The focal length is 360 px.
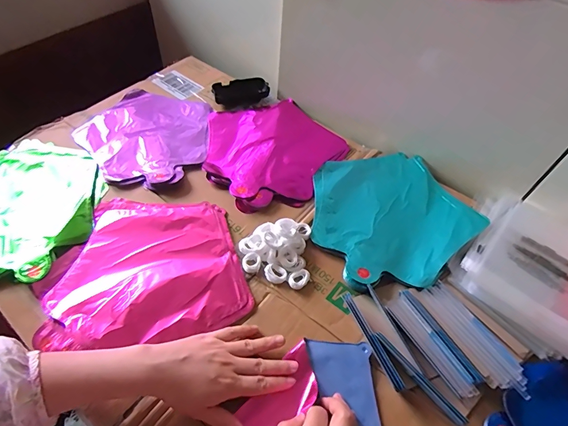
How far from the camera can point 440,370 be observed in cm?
41.3

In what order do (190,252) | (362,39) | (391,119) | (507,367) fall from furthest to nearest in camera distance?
1. (391,119)
2. (362,39)
3. (190,252)
4. (507,367)

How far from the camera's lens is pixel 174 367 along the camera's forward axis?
0.35 m

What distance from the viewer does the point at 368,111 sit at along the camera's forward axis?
0.66 m

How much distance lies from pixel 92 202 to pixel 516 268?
23.35 inches

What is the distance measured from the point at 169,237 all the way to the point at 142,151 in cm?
18.7

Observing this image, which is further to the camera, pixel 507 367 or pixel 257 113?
pixel 257 113

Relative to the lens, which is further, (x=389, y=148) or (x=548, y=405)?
(x=389, y=148)

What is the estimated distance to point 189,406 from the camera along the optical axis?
0.35 m

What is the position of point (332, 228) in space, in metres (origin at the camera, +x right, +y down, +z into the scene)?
(0.068, 0.022, 0.531)

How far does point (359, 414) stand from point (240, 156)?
40.5 cm

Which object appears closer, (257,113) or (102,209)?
(102,209)

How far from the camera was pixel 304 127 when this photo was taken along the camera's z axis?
674 millimetres

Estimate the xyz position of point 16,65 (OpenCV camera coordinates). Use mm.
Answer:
(-695, -385, 886)

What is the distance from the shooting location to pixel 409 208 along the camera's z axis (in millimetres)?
571

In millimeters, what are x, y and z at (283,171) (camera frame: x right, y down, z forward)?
(-2, -67, 589)

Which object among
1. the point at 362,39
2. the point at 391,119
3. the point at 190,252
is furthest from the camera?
the point at 391,119

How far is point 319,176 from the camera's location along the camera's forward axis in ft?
1.96

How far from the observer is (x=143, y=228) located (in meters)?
0.51

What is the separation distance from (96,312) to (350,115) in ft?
1.68

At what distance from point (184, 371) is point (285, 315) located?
145 mm

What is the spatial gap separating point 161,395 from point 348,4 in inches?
22.62

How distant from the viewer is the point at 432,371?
0.42 metres
